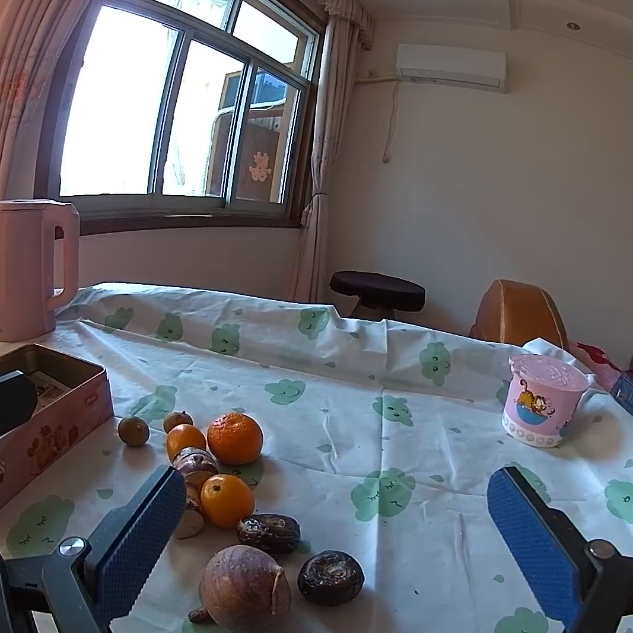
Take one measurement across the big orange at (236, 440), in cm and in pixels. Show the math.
Real span: about 4.5 cm
Endpoints: (222, 415), (249, 464)
Span in pixels = sqrt((249 - 222)^2 + (464 - 415)^2) = 56 px
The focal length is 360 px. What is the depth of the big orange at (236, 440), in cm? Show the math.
Distance = focal length * real span / span in pixels = 360 * 4.5 / 56 = 28.9 cm
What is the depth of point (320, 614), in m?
0.170
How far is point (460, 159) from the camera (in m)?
2.087
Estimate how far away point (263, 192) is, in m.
2.111
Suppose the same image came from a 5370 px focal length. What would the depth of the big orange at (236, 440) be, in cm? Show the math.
Distance = focal length * real span / span in pixels = 5370 * 4.5 / 56 = 431.5 cm
